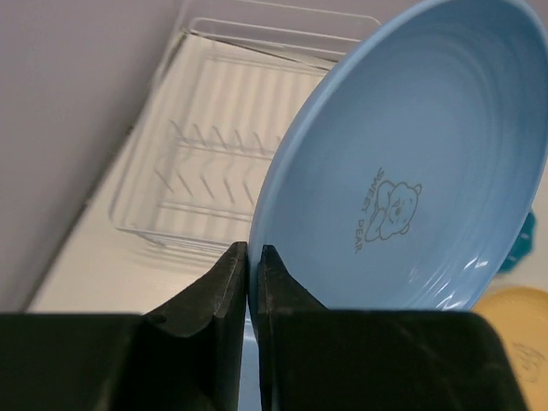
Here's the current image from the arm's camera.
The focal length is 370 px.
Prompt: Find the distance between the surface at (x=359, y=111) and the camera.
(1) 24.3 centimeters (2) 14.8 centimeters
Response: (2)

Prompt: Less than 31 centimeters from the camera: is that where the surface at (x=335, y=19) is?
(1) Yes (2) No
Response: (2)

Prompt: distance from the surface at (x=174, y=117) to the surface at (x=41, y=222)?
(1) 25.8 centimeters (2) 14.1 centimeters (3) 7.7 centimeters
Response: (1)

